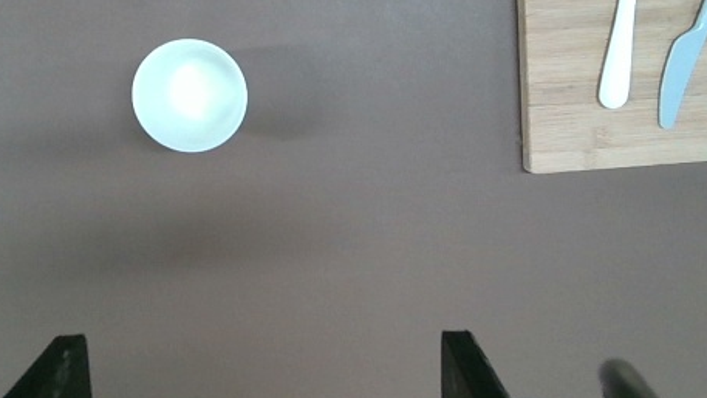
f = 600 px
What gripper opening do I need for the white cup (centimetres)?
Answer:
7.7 cm.
